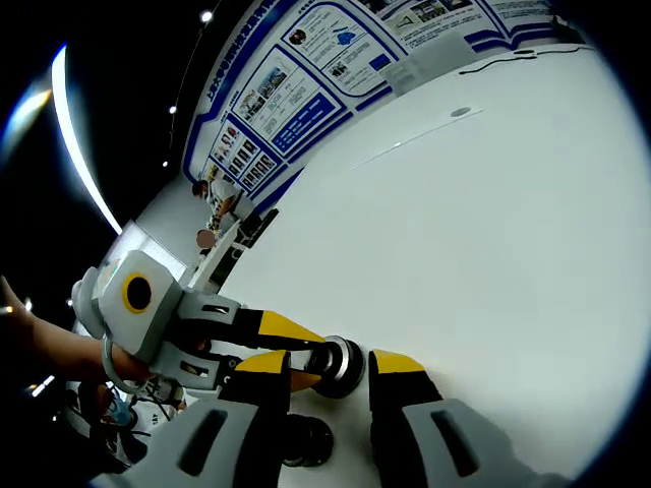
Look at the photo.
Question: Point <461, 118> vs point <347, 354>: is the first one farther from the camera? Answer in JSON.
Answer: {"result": true}

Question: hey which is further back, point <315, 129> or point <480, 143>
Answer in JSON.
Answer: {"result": "point <315, 129>"}

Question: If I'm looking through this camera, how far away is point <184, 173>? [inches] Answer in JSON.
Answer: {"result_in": 144.3}

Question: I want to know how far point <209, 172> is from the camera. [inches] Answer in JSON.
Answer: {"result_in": 133.3}

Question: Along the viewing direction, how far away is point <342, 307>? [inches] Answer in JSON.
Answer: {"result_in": 7.2}

